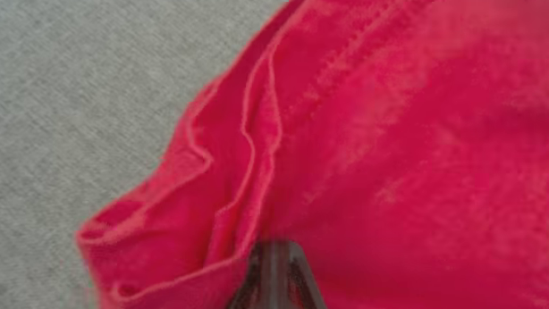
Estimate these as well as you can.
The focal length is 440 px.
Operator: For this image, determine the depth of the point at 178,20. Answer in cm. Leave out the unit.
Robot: 15.8
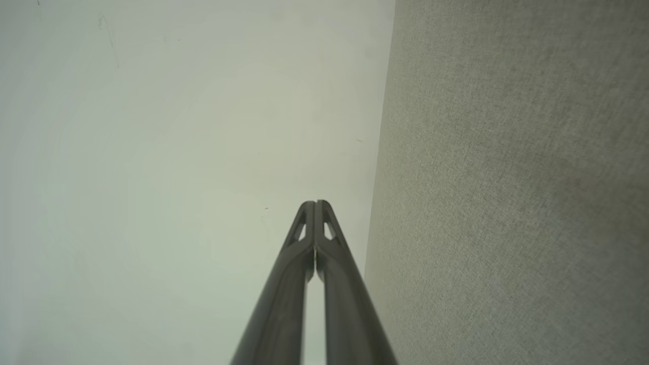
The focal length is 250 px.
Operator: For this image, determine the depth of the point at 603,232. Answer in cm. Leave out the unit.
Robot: 10.7
